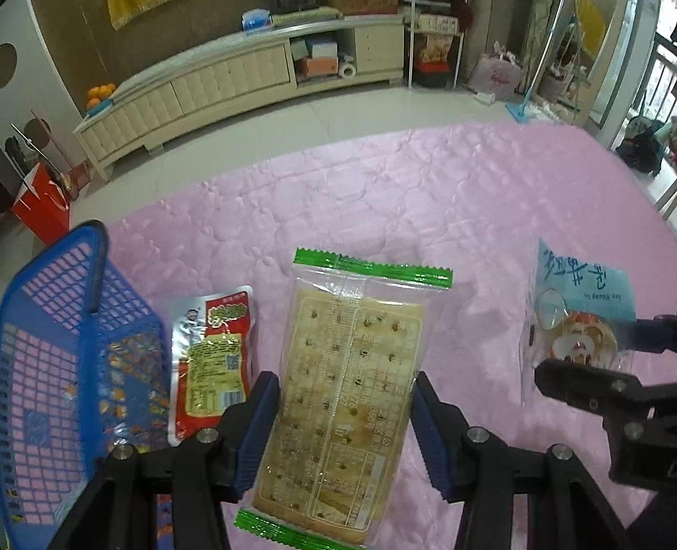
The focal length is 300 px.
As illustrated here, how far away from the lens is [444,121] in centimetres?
120.1

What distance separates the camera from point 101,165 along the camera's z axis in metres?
1.148

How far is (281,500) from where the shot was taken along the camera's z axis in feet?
0.326

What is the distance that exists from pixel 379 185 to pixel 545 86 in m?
2.024

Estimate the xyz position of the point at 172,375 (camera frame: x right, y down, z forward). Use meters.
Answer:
(-0.145, 0.085, 0.222)

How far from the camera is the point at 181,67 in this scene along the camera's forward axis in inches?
38.02

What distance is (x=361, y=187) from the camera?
33.7cm

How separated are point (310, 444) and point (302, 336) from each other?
0.151 ft

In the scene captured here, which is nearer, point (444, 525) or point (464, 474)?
point (464, 474)

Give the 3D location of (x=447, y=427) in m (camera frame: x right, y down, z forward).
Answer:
(0.035, 0.049, 0.083)

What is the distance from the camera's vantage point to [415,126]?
3.847 ft

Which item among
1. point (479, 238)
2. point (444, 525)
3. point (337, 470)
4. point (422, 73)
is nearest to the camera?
point (337, 470)

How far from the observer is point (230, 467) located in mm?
64

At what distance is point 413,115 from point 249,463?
1449 millimetres

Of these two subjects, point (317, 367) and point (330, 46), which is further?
point (330, 46)

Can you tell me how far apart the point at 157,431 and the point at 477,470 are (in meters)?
0.208

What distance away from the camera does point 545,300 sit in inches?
4.61

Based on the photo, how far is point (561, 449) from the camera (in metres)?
0.058

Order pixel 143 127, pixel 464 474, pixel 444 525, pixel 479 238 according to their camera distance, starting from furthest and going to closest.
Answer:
1. pixel 143 127
2. pixel 479 238
3. pixel 444 525
4. pixel 464 474

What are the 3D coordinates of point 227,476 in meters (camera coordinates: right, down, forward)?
(-0.029, 0.052, 0.061)

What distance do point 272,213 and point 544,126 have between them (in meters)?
0.518

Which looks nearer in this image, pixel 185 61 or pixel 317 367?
pixel 317 367

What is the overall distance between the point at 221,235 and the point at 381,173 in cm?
20.0
